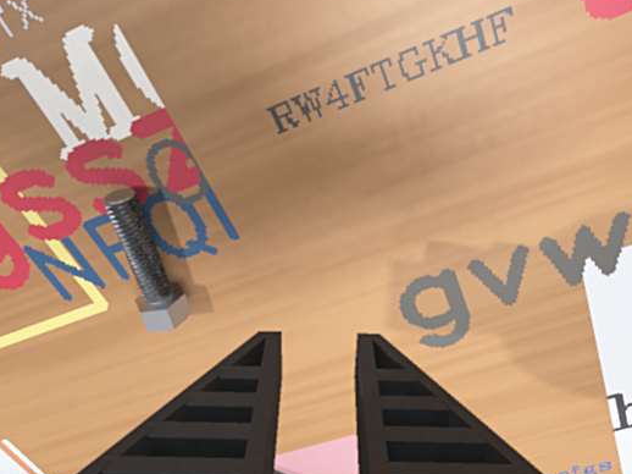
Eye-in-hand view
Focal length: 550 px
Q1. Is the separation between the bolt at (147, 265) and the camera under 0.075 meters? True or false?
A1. False

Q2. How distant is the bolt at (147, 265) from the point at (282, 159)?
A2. 0.044 meters

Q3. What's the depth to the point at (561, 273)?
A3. 0.150 meters

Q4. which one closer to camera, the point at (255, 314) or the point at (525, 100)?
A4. The point at (525, 100)

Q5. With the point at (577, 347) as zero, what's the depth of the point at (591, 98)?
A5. -0.038 meters

